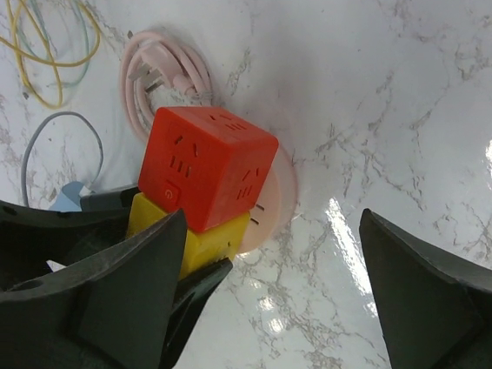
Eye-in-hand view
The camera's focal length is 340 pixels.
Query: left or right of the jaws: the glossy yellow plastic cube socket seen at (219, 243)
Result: Left
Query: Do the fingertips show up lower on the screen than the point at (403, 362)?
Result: No
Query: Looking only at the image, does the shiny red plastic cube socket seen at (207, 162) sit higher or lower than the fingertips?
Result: Higher
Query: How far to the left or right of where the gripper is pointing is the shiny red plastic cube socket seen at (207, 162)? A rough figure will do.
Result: Left: 4 cm
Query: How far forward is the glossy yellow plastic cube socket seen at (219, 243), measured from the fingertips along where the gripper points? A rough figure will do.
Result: 3 cm
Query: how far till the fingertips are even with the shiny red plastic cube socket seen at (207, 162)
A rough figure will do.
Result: 5 cm
